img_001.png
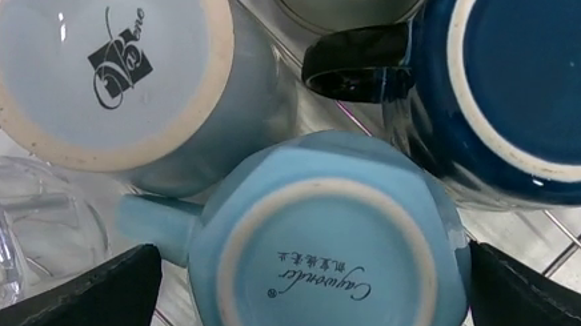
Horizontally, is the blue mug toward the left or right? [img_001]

Right.

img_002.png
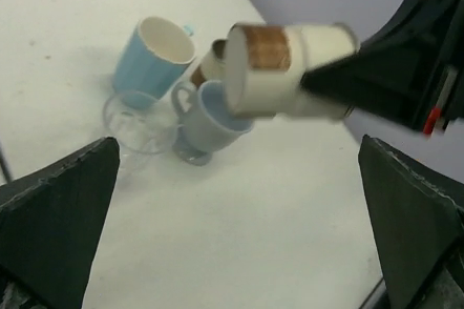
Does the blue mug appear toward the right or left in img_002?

Left.

